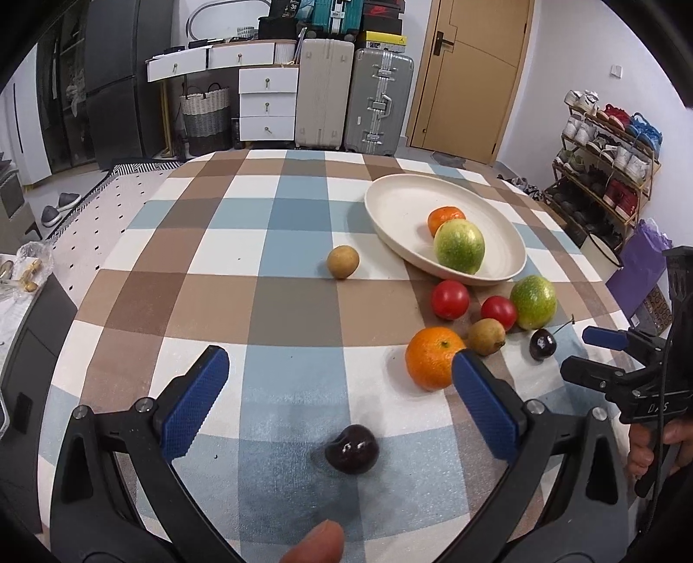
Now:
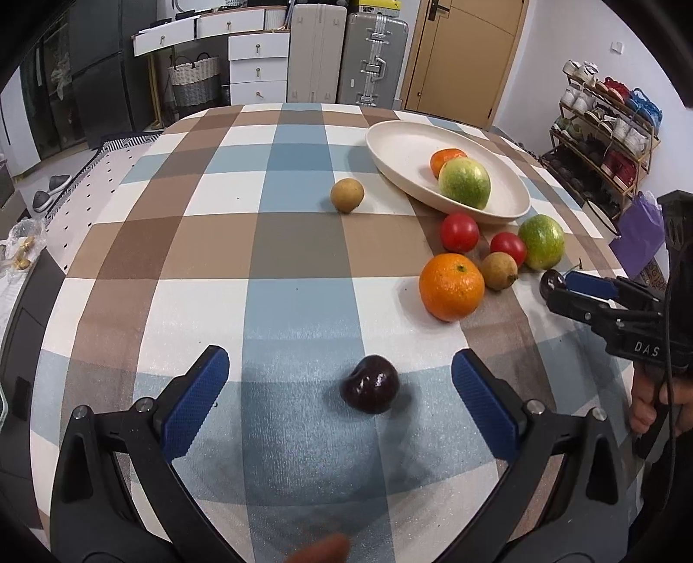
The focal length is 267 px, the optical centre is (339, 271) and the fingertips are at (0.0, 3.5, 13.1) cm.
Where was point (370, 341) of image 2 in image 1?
[356, 408]
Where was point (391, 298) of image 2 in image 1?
[379, 367]
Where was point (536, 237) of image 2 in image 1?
[527, 299]
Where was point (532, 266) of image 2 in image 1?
[523, 327]
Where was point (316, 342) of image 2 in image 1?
[306, 407]
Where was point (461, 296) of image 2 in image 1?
[442, 370]
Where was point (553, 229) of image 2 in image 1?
[545, 290]
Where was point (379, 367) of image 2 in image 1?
[360, 436]
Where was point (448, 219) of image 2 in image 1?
[440, 286]
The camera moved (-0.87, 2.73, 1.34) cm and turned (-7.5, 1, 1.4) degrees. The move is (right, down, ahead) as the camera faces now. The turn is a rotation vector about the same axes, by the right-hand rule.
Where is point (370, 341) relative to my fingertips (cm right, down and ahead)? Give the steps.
Same point in image 1: (356, 408)
Lens distortion: too large to triangulate
Depth by eye ≈ 16.3 cm
Right of the camera = (x − centre x) × depth / focal length = (370 − 339) × 16.3 / 267 = 1.9 cm
Down from the camera = (y − centre y) × depth / focal length = (341 − 271) × 16.3 / 267 = 4.3 cm
Offset = (right, down, depth) − fingertips = (1.9, 4.3, 16.3) − (0.0, 3.5, 13.1) = (1.9, 0.8, 3.2) cm
Would closing now pinch that exact spot? no
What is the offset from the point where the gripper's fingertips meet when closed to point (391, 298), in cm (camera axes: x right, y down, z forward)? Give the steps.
Same point in image 1: (379, 367)
Lens distortion: too large to triangulate
Depth by eye ≈ 18.6 cm
Right of the camera = (x − centre x) × depth / focal length = (391 − 339) × 18.6 / 267 = 3.6 cm
Down from the camera = (y − centre y) × depth / focal length = (298 − 271) × 18.6 / 267 = 1.9 cm
Offset = (right, down, depth) − fingertips = (3.6, 1.9, 18.6) − (0.0, 3.5, 13.1) = (3.6, -1.6, 5.5) cm
Would closing now pinch that exact spot? no
